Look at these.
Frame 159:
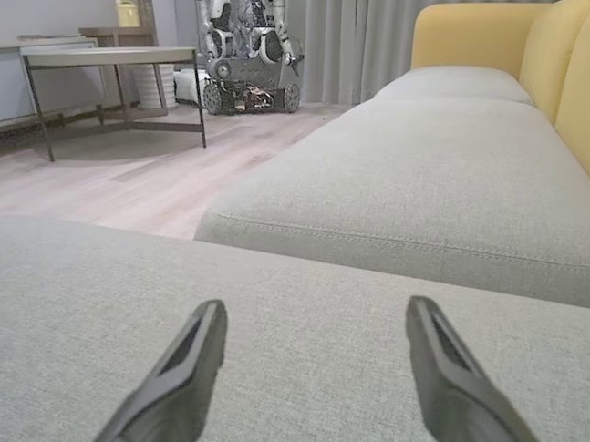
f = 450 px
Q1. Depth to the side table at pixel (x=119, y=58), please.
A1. approx. 2.01 metres

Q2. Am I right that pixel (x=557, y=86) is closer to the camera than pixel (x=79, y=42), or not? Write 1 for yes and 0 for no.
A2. 1

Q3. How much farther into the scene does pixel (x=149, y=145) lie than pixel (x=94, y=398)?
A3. approx. 2.23 metres

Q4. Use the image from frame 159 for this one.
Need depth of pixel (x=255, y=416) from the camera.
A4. approx. 0.20 metres

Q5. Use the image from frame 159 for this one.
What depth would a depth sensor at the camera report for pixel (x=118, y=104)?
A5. approx. 2.98 metres

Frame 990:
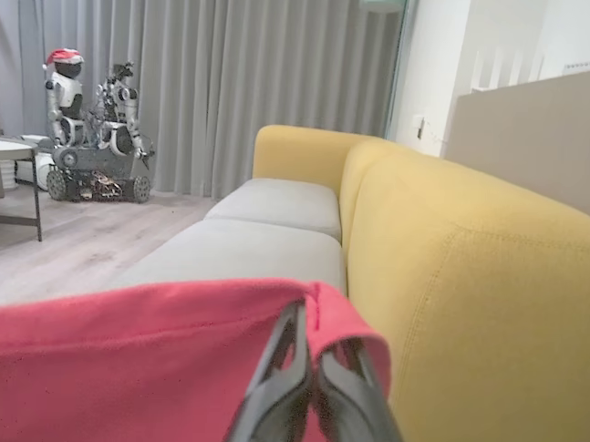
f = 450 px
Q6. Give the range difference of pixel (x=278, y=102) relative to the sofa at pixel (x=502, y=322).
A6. approx. 3.25 metres

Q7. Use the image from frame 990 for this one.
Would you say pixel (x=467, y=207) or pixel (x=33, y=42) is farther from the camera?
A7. pixel (x=33, y=42)

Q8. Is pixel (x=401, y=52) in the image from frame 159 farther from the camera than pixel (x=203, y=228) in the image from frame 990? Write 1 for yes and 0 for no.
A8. 1

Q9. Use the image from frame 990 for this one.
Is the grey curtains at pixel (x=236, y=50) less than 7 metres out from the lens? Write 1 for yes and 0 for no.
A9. 1

